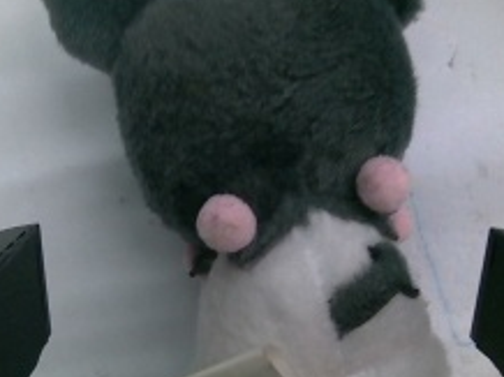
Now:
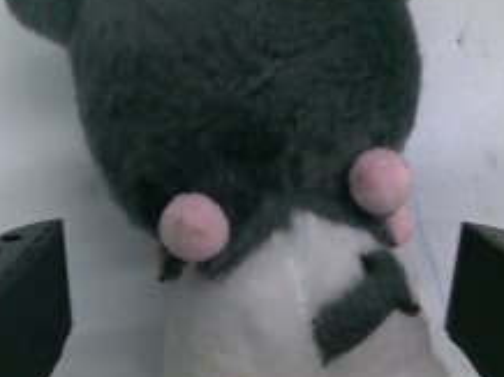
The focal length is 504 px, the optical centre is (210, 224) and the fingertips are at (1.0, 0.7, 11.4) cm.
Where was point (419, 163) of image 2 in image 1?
[418, 173]
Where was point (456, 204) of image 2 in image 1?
[452, 210]
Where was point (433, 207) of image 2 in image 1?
[431, 212]
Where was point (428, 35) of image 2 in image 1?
[422, 60]
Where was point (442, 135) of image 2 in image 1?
[437, 148]
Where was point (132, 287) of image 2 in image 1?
[160, 286]
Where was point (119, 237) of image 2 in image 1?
[148, 240]
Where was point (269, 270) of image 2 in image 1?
[291, 259]
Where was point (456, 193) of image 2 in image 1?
[451, 199]
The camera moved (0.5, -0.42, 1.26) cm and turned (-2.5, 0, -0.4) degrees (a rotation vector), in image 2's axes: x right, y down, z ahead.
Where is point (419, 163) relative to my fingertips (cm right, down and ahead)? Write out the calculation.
Match in image 1: (418, 173)
Lens distortion: small, but the shift is too small to rely on once the turn is undone
Depth by eye ≈ 12.0 cm
Right of the camera = (x - centre x) · depth / focal length = (419 - 210) · 12.0 / 504 = 5.0 cm
Down from the camera = (y - centre y) · depth / focal length = (163 - 224) · 12.0 / 504 = -1.5 cm
From the fingertips = (right, down, depth) - fingertips = (5.0, -1.5, 12.0) - (1.0, 0.7, 11.4) = (4.0, -2.2, 0.6) cm
Would the fingertips close on that exact spot? no
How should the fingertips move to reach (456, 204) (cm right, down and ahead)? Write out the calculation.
Match in image 1: (452, 210)
Lens distortion: small
Without the rotation = (452, 210) rotated by (2.5, 0, 0.4) degrees = (453, 190)
Disparity in y = 190 - 204 = -14 px
Pixels from centre = 190 - 224 = -34 px
Depth = (focal length · move down - pixels from centre · move ahead) / disparity = (504 · (-0.42) - (-34) · 1.26) / (-14) = (-211.68 - (-42.84)) / (-14) = -168.84 / (-14) = 12.1 cm
Right of the camera = (x - centre x) · depth / focal length = (456 - 210) · 12.1 / 504 = 5.9 cm
Down from the camera = (y - centre y) · depth / focal length = (204 - 224) · 12.1 / 504 = -0.5 cm
From the fingertips = (right, down, depth) - fingertips = (5.9, -0.5, 12.1) - (1.0, 0.7, 11.4) = (4.9, -1.2, 0.7) cm
Would the fingertips close on that exact spot? maybe
